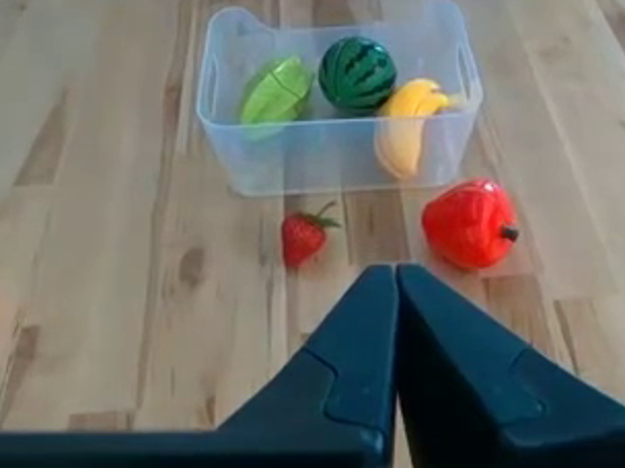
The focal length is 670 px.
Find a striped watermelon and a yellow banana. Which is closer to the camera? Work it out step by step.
Striped watermelon: at (358, 74), depth ≈ 53.1 cm
Yellow banana: at (395, 138), depth ≈ 46.7 cm
Comparison: 46.7 < 53.1
Closer: yellow banana
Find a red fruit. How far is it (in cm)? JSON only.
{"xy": [305, 237], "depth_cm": 45.8}
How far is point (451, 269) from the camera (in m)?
0.462
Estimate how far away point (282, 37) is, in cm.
60.4
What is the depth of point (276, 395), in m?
0.065
